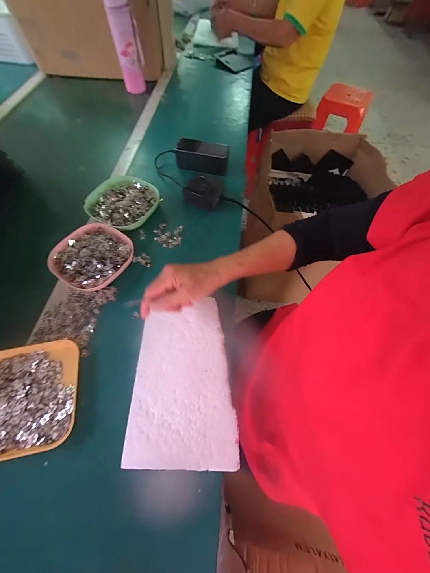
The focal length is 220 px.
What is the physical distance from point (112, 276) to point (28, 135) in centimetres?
63.1

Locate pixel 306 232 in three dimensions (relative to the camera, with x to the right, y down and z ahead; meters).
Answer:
(0.142, -0.083, 0.342)

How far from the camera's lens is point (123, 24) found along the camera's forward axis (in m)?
0.610

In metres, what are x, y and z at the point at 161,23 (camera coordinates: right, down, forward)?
(-0.169, -0.835, 0.697)

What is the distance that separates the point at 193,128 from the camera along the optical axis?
69.4 cm

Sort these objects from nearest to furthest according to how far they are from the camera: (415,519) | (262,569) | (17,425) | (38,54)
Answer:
1. (415,519)
2. (17,425)
3. (262,569)
4. (38,54)

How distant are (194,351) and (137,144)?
597 millimetres

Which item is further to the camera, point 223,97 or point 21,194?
point 223,97

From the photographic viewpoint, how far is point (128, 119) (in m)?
0.767

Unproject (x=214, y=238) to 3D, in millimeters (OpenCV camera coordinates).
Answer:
(0, -107, 493)

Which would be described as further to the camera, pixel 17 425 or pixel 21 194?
pixel 21 194

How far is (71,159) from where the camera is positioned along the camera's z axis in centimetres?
73.1

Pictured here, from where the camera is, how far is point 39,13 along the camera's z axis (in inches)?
25.53

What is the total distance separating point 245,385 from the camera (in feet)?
1.451

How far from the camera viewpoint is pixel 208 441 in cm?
29.8

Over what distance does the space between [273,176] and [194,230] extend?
0.714 metres

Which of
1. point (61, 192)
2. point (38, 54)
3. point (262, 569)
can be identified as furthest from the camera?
point (38, 54)

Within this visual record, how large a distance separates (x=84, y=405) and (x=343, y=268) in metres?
0.410

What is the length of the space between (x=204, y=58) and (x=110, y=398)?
1.189 m

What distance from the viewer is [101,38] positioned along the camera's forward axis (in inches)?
27.41

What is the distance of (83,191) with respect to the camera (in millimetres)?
700

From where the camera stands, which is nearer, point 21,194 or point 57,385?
point 57,385

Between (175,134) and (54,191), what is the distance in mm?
395
